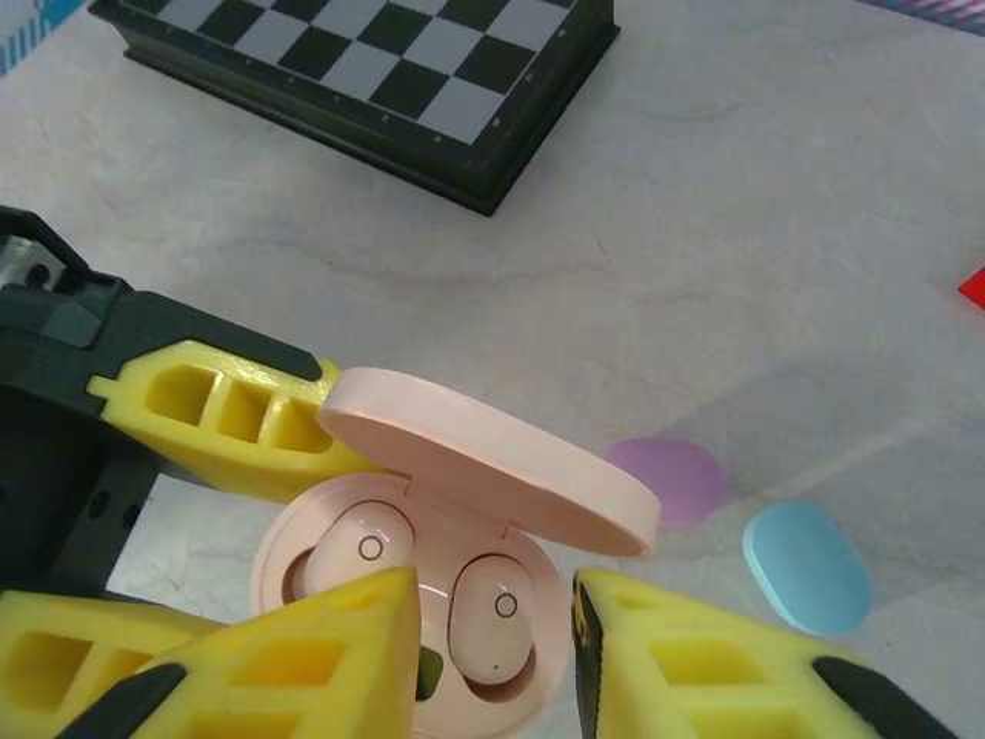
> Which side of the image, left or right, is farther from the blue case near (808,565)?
Left.
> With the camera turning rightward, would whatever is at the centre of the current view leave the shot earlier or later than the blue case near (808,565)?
Earlier.
